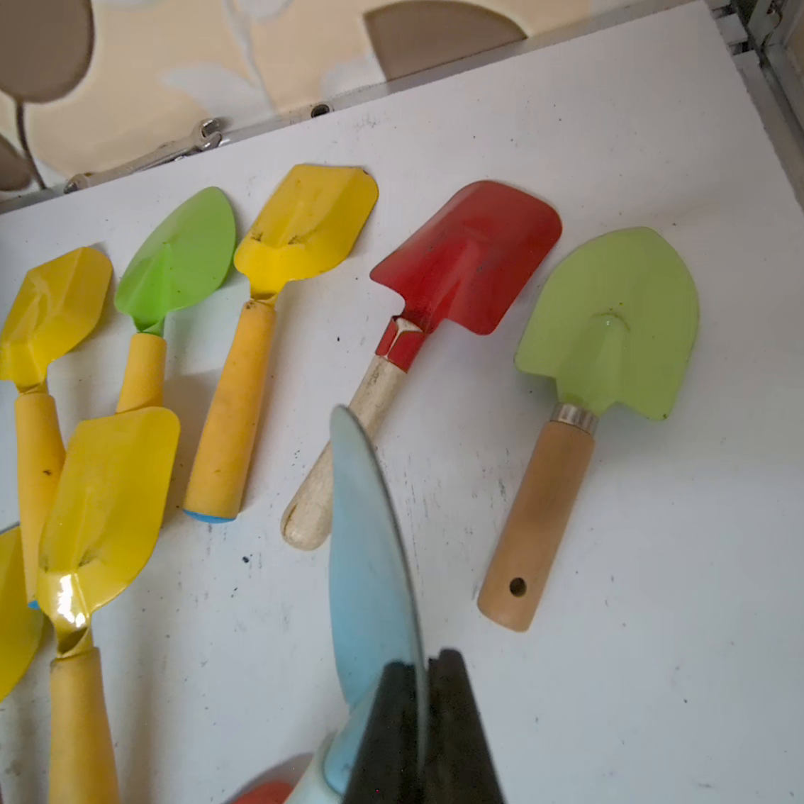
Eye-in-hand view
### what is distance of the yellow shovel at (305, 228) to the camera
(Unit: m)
~0.254 m

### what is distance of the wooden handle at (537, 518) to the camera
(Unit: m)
~0.193 m

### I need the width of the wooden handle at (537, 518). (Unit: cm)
~2.3 cm

